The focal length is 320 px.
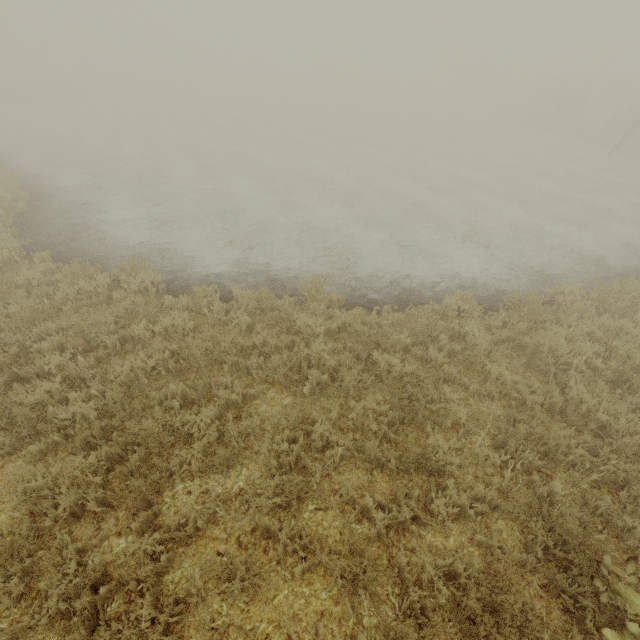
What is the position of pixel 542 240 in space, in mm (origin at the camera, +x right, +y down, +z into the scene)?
(7236, -2585, 10406)

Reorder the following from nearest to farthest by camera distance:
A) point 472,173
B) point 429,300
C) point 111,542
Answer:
point 111,542 < point 429,300 < point 472,173

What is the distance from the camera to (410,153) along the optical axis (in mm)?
20609

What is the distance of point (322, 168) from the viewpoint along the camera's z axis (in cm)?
1692

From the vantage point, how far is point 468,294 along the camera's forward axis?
7.00m

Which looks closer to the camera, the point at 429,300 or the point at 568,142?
the point at 429,300

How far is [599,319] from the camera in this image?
20.7 ft

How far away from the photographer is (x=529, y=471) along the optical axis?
422cm

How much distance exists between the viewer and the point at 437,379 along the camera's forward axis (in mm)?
5379

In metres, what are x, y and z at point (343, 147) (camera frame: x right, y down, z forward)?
(1.58, -11.61, 21.53)

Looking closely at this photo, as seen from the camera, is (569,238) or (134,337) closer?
(134,337)

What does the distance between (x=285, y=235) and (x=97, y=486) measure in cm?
812

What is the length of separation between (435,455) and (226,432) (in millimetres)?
2774

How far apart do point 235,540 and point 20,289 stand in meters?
6.93

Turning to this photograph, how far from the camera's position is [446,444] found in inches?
160

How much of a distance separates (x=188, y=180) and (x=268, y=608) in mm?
15428

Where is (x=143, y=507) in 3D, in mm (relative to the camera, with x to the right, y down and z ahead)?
(-2088, 2218, 3785)

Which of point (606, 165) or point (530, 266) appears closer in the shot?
point (530, 266)

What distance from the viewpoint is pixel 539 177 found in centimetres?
1669

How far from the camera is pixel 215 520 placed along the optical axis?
370 centimetres

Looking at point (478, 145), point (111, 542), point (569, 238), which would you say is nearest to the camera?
point (111, 542)
